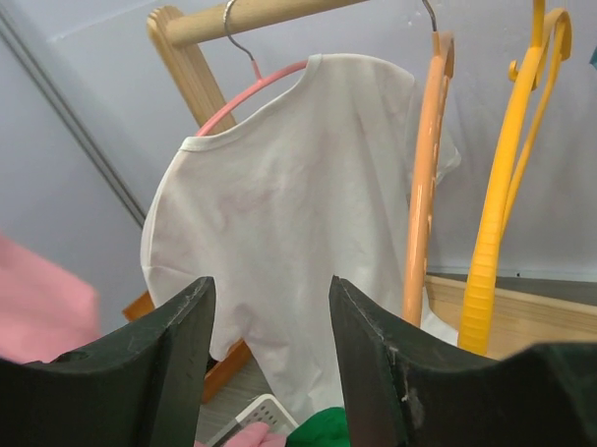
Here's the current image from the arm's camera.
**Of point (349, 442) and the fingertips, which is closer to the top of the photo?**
The fingertips are closer to the top edge than point (349, 442).

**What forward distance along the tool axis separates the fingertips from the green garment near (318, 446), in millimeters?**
The approach-axis offset between the TCP and the green garment near (318, 446) is 26 mm.

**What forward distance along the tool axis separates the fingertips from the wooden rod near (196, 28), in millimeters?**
The approach-axis offset between the TCP and the wooden rod near (196, 28) is 329 mm.

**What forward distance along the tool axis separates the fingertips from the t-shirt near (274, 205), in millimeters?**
The approach-axis offset between the TCP and the t-shirt near (274, 205) is 240 mm.

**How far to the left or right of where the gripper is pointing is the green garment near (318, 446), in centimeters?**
The off-center distance of the green garment near (318, 446) from the gripper centerline is 5.3 cm right.

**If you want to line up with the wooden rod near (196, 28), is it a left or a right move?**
Measured against the claw, the wooden rod near (196, 28) lies left.

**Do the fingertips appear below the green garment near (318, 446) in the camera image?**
No.

